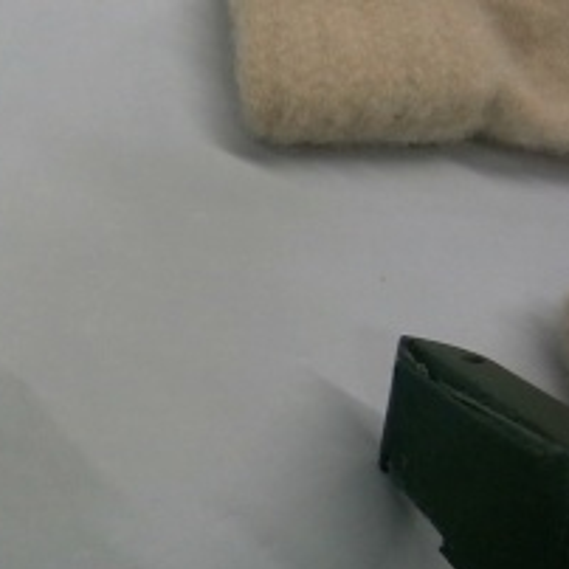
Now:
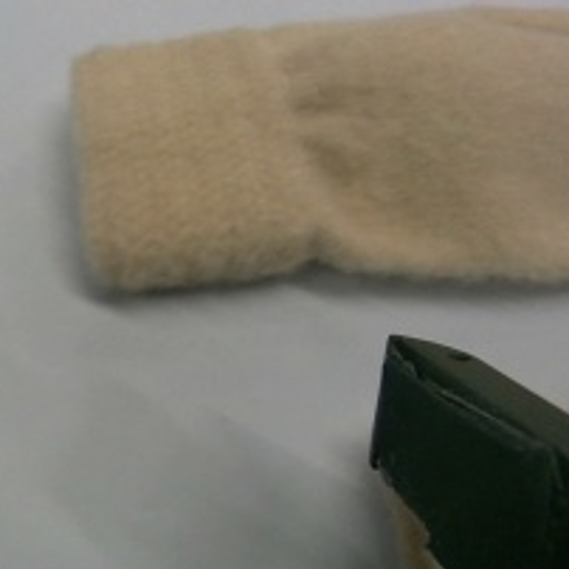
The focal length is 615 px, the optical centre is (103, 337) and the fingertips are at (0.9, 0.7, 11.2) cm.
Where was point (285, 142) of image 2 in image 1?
[464, 2]
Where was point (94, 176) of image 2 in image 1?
[256, 17]
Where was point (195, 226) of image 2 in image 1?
[369, 71]
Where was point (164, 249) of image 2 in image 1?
[334, 91]
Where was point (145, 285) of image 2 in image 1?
[301, 136]
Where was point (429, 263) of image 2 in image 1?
out of view
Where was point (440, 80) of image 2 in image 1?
out of view
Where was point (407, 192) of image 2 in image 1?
out of view
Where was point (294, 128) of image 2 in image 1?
out of view
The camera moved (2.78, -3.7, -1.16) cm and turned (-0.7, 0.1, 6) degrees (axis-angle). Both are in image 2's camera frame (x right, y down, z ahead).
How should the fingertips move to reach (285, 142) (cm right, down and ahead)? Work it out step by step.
Match in image 1: (464, 2)
Lens distortion: small
Without the rotation = (464, 2) rotated by (0.7, -0.1, -6) degrees = (428, -44)
Disparity in y = -44 − 142 = -186 px
Pixels from centre = -44 − 337 = -381 px
Depth = (focal length × move down − pixels from centre × move ahead) / disparity = (615 × (-3.7) − (-381) × (-1.16)) / (-186) = (-2275.5 − 441.96) / (-186) = -2717.46 / (-186) = 14.6 cm
Right of the camera = (x − centre x) × depth / focal length = (285 − 103) × 14.6 / 615 = 4.3 cm
Down from the camera = (y − centre y) × depth / focal length = (142 − 337) × 14.6 / 615 = -4.6 cm
From the fingertips = (right, down, depth) − fingertips = (4.3, -4.6, 14.6) − (0.9, 0.7, 11.2) = (3.4, -5.3, 3.4) cm
Would the fingertips close on that exact spot? no
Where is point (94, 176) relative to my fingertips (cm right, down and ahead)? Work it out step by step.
Match in image 1: (256, 17)
Lens distortion: small
Without the rotation = (256, 17) rotated by (0.7, -0.1, -6) degrees = (221, -7)
Disparity in y = -7 − 176 = -183 px
Pixels from centre = -7 − 337 = -344 px
Depth = (focal length × move down − pixels from centre × move ahead) / disparity = (615 × (-3.7) − (-344) × (-1.16)) / (-183) = (-2275.5 − 399.04) / (-183) = -2674.54 / (-183) = 14.6 cm
Right of the camera = (x − centre x) × depth / focal length = (94 − 103) × 14.6 / 615 = -0.2 cm
Down from the camera = (y − centre y) × depth / focal length = (176 − 337) × 14.6 / 615 = -3.8 cm
From the fingertips = (right, down, depth) − fingertips = (-0.2, -3.8, 14.6) − (0.9, 0.7, 11.2) = (-1.1, -4.5, 3.4) cm
Would the fingertips close on that exact spot? no
